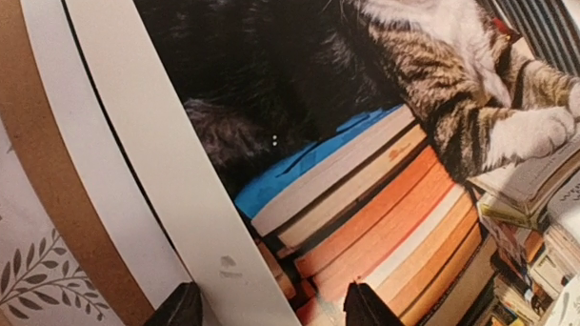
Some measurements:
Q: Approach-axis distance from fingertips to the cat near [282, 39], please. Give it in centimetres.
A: 6.2
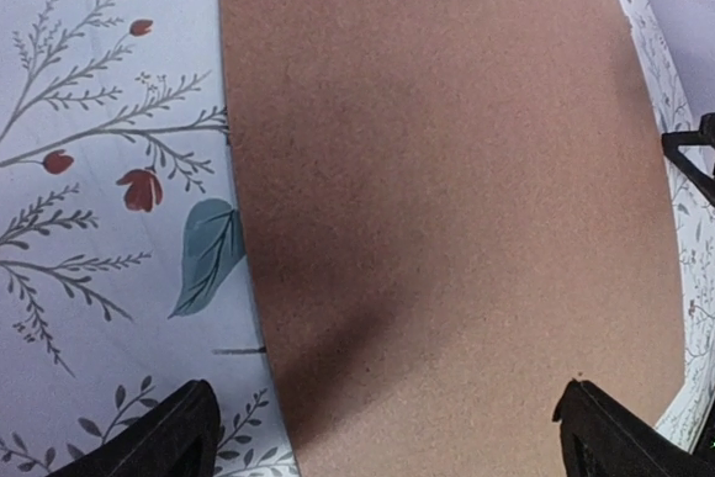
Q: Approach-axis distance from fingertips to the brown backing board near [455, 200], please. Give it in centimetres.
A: 7.2
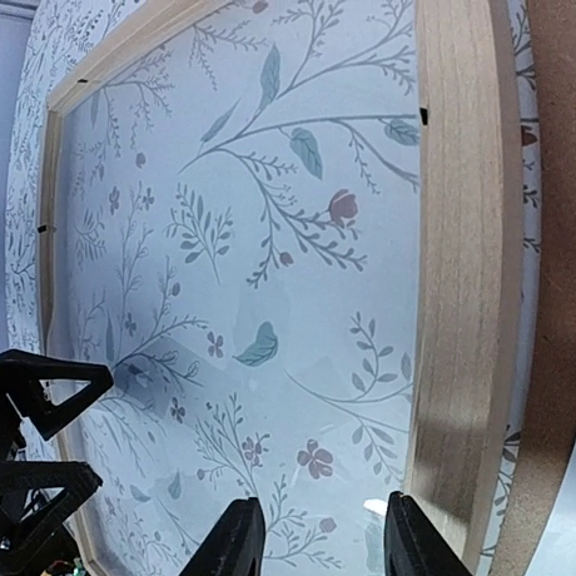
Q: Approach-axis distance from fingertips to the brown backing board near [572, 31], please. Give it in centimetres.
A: 4.6
